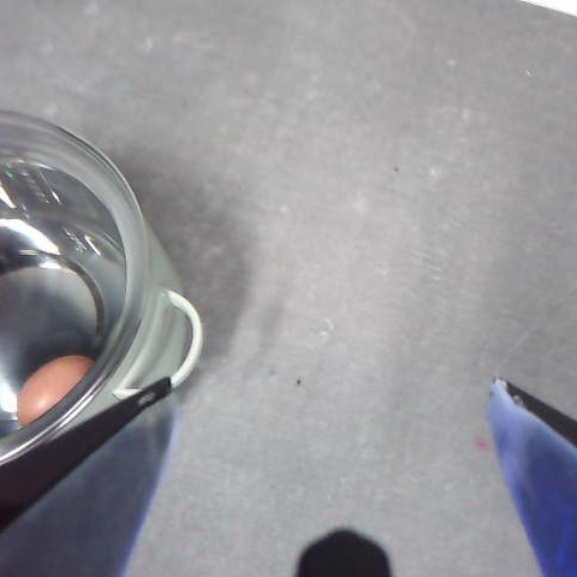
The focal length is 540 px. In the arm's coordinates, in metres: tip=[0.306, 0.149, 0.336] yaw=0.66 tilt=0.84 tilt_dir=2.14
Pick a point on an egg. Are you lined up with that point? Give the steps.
Egg: pixel (54, 379)
Spot straight below the gripper: (286, 503)
Offset right in the picture ≈ -0.162 m
Offset up in the picture ≈ 0.069 m
Picture right, in the arm's axes = (cos(yaw), sin(yaw)) = (cos(0.66), sin(0.66)) = (0.790, 0.613)
Picture up, in the arm's axes = (-sin(yaw), cos(yaw)) = (-0.613, 0.790)
Move = offset right × picture right + offset up × picture up = -0.162 × (0.790, 0.613) + 0.069 × (-0.613, 0.790) = (-0.170, -0.045) m
New position = tip + move = (0.306, 0.149) + (-0.170, -0.045) = (0.136, 0.104) m
Length of the move = √((-0.170)² + (-0.045)²) = 0.176 m
Lined up (within 0.02 m)? 0.176 ≥ 0.02, so no
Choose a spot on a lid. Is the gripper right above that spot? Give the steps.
Lid: pixel (43, 245)
Spot straight below the gripper: (286, 503)
Offset right in the picture ≈ -0.207 m
Offset up in the picture ≈ 0.187 m
Picture right, in the arm's axes = (cos(yaw), sin(yaw)) = (cos(0.66), sin(0.66)) = (0.790, 0.613)
Picture up, in the arm's axes = (-sin(yaw), cos(yaw)) = (-0.613, 0.790)
Move = offset right × picture right + offset up × picture up = -0.207 × (0.790, 0.613) + 0.187 × (-0.613, 0.790) = (-0.278, 0.021) m
New position = tip + move = (0.306, 0.149) + (-0.278, 0.021) = (0.028, 0.170) m
Length of the move = √((-0.278)² + 0.021²) = 0.279 m
Lined up (within 0.02 m)? 0.279 ≥ 0.02, so no
